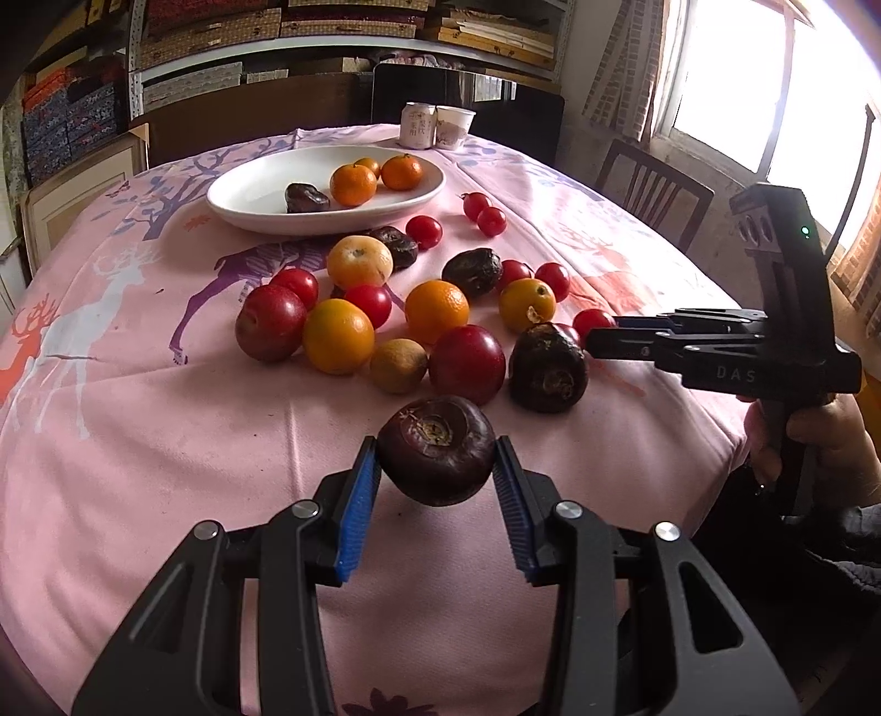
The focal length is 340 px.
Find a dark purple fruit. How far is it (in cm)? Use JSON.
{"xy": [435, 448], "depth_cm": 10.7}
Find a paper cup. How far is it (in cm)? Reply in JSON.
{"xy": [454, 123], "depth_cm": 51.0}
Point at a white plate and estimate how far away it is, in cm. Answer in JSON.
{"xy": [246, 197], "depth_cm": 30.1}
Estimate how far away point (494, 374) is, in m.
0.161
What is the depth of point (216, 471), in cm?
12.6
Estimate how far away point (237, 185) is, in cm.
29.9
